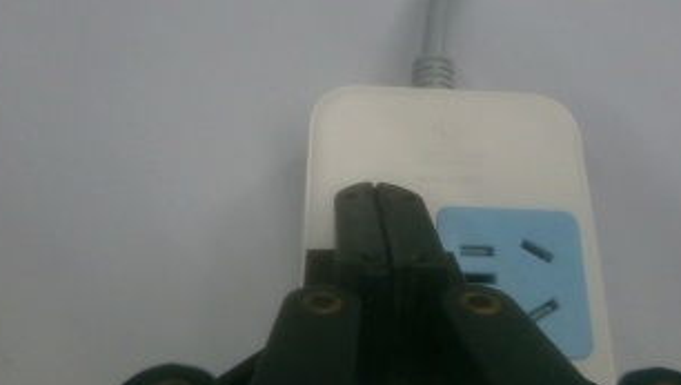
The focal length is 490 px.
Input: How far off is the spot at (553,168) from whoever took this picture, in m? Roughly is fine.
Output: 0.12 m.
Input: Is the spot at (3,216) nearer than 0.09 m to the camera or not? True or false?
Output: False.
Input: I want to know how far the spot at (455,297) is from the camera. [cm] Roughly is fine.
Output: 7 cm.
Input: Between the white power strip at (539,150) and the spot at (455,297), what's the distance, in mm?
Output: 68 mm.
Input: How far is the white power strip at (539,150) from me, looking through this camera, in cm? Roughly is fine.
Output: 13 cm.
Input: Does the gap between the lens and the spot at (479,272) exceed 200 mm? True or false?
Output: False.
